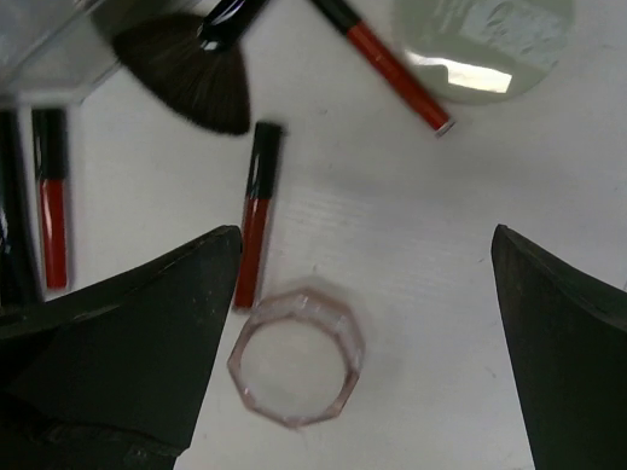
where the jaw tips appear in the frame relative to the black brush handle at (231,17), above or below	below
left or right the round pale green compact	right
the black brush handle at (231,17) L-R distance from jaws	left by 67 mm
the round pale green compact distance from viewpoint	202 mm
